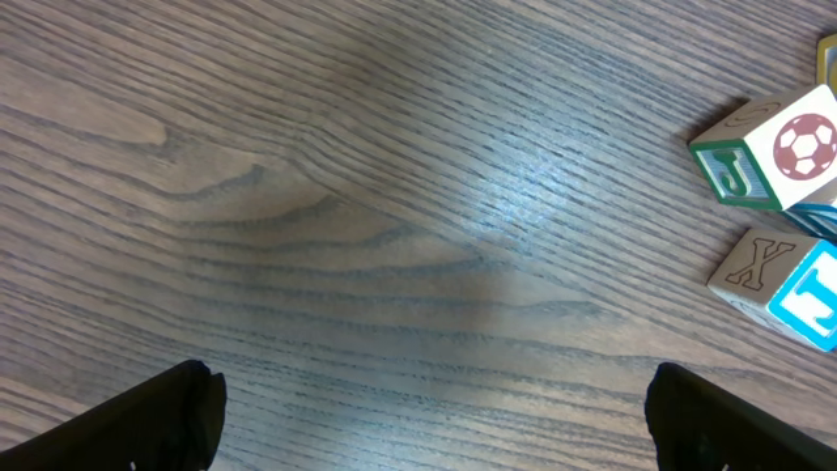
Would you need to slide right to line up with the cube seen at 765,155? Yep
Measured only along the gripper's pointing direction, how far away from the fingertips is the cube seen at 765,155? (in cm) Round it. 6
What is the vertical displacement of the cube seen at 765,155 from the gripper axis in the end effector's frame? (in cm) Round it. up by 4
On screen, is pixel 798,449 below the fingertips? Yep
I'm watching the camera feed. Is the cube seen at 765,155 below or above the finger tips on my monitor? Above
